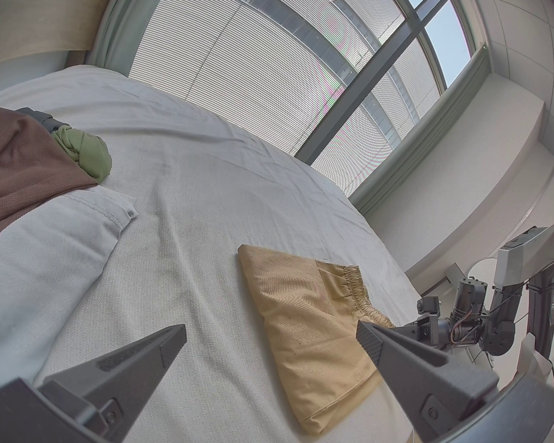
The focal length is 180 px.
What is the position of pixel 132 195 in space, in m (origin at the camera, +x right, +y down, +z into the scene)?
(-0.219, -0.043, 0.230)

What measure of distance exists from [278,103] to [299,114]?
18.7 centimetres

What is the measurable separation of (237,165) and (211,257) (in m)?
0.358

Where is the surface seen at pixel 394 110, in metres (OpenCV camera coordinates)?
(1.026, -0.980, 1.322)

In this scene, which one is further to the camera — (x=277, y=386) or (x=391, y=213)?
(x=391, y=213)

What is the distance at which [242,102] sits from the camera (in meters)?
1.052

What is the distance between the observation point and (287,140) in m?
1.358

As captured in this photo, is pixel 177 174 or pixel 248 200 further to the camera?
pixel 248 200

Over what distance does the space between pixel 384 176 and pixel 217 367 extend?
6.544 feet

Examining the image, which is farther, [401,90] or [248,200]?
[401,90]

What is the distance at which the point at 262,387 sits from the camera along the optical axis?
155mm

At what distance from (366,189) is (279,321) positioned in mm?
1828

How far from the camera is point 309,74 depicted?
1.053 m

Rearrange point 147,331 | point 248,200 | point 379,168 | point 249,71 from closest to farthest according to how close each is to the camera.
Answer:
point 147,331 < point 248,200 < point 249,71 < point 379,168

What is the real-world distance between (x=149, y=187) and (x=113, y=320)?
21.6cm

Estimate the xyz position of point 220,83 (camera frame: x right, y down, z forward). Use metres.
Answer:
(-0.323, -0.832, 0.927)

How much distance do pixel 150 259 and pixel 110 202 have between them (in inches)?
3.39

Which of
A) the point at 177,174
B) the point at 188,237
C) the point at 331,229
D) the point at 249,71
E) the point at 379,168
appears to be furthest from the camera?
the point at 379,168

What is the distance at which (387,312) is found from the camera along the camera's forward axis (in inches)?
17.10

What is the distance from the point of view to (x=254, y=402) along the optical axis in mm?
137

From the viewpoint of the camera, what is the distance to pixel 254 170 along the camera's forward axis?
1.914 feet

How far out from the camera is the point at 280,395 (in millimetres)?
158

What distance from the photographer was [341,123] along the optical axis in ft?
4.209
